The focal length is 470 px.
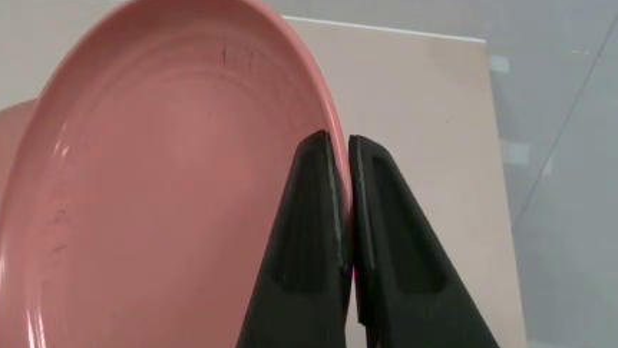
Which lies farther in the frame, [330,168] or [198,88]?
[198,88]

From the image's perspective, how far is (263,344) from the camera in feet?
0.227

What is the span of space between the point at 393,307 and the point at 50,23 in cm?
82.2

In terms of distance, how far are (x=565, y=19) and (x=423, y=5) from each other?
0.667 feet

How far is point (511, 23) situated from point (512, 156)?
26.0 cm

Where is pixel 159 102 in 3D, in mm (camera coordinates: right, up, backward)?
(-56, 27, -175)

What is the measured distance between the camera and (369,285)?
85 millimetres

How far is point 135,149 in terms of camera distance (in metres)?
0.180

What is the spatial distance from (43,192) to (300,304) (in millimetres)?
161

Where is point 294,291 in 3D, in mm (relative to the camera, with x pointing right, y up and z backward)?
(-2, -20, -79)

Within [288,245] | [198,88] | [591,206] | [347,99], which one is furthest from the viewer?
[591,206]

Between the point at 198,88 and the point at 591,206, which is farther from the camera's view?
the point at 591,206

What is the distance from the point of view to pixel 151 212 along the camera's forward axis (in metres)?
0.172

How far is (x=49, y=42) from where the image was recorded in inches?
27.22

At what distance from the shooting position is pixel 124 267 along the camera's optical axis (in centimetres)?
17.5

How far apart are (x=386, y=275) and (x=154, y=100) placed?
0.126 m

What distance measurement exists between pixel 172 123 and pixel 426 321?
0.125m

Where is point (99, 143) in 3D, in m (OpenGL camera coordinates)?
(-0.084, 0.012, -0.189)

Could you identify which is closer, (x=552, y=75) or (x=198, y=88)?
(x=198, y=88)

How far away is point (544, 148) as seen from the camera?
0.832m

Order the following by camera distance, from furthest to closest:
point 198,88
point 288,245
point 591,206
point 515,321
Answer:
point 591,206
point 515,321
point 198,88
point 288,245

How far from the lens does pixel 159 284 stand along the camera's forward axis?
0.164 meters

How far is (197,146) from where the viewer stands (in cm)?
16.4
